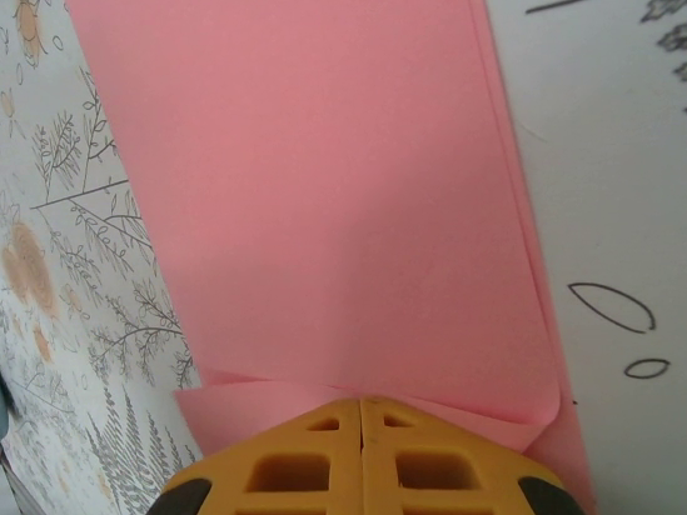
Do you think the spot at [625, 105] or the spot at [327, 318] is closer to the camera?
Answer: spot at [625, 105]
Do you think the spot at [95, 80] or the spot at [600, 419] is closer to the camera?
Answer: spot at [600, 419]
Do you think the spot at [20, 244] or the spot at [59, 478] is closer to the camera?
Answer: spot at [20, 244]
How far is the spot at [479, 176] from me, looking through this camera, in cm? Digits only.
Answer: 6.3
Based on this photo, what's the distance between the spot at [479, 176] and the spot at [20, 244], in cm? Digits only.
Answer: 23.8
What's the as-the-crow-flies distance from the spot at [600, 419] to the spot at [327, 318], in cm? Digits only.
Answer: 4.9
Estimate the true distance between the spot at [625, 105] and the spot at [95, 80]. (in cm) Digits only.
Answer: 12.7
